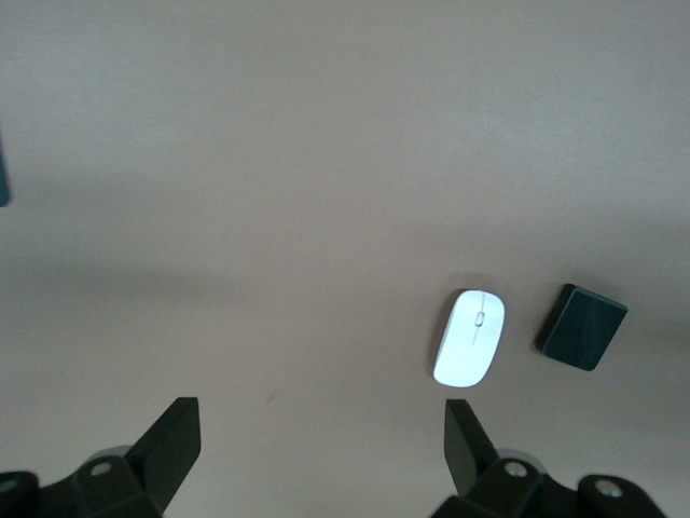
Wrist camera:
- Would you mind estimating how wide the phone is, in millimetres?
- 79 millimetres
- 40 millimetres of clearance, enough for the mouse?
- no
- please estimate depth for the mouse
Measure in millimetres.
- 437 millimetres
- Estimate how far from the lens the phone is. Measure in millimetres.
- 454 millimetres
